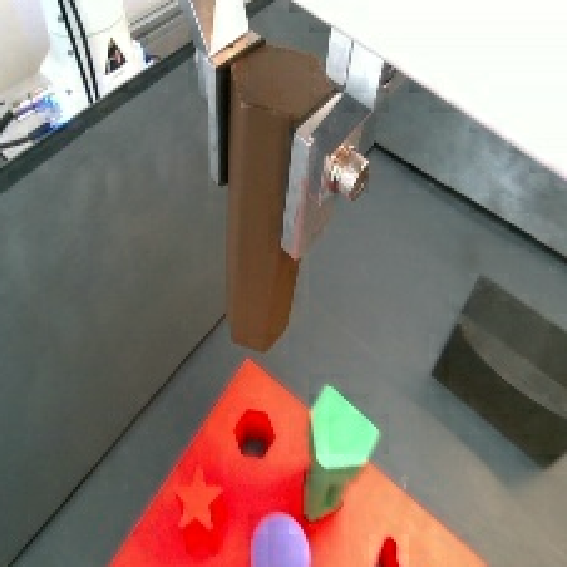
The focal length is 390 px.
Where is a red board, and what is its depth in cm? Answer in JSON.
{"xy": [181, 545], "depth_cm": 30.8}
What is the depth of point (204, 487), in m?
0.280
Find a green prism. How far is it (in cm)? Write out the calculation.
Position in the image: (342, 440)
Endpoints: (313, 453), (368, 458)
Size in the image = √((368 − 313)² + (458 − 453)²) = 55 px
Physical size ≈ 3.3 cm
Distance = focal length × physical size / size in the image = 390 × 3.3 / 55 = 23.4 cm
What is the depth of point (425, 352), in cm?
44.5
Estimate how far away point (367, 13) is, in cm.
7.7
